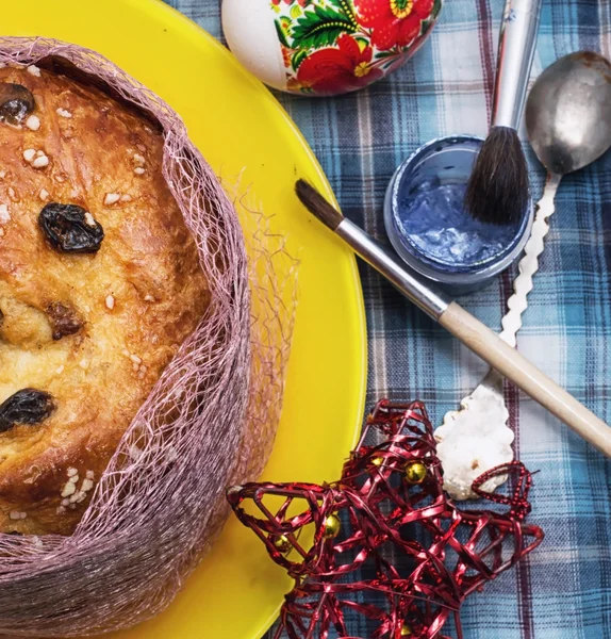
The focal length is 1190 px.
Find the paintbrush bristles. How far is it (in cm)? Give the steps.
Pixel: (498, 179)
Edges: (493, 223), (505, 127)
Size in the image = √((505 − 493)² + (223 − 127)²) = 97 px
Actual size ≈ 2.5 cm
Distance from the camera = focal length × actual size / size in the image = 1190 × 2.5 / 97 = 30.7 cm
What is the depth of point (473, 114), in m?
0.338
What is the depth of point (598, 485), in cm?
33.4
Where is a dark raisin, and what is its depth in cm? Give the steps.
Pixel: (70, 228)
Edges: (40, 214), (101, 243)
Size in the image = √((101 − 40)² + (243 − 214)²) = 68 px
Actual size ≈ 1.5 cm
Distance from the camera = focal length × actual size / size in the image = 1190 × 1.5 / 68 = 26.2 cm
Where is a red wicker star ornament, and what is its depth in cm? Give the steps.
Pixel: (383, 535)
Edges: (268, 552), (539, 528)
Size in the image = √((539 − 268)² + (552 − 528)²) = 272 px
Actual size ≈ 6.7 cm
Distance from the camera = focal length × actual size / size in the image = 1190 × 6.7 / 272 = 29.3 cm
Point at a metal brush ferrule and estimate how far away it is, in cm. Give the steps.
Pixel: (394, 269)
Edges: (340, 224), (443, 312)
Size in the image = √((443 − 340)² + (312 − 224)²) = 135 px
Actual size ≈ 3.6 cm
Distance from the camera = focal length × actual size / size in the image = 1190 × 3.6 / 135 = 31.7 cm
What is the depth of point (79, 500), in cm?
26.7
